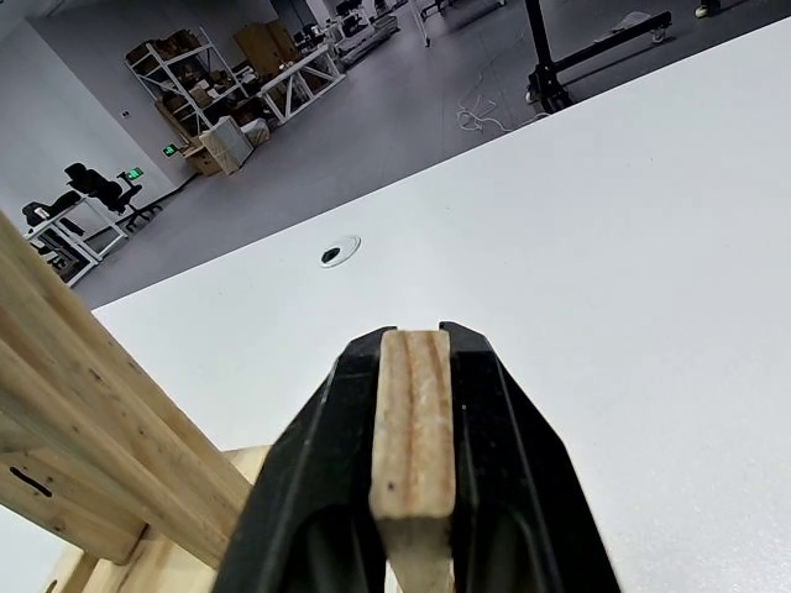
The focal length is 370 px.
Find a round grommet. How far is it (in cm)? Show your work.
Location: (344, 247)
Edge pixels: (322, 265), (358, 237)
Apparent size = √((358 − 322)² + (265 − 237)²) = 46 px
Physical size ≈ 5.6 cm
Distance = focal length × physical size ÷ apparent size = 370 × 5.6 ÷ 46 = 45.0 cm
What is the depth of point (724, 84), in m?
0.342
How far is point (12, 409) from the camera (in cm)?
12.8
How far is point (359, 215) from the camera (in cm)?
50.4
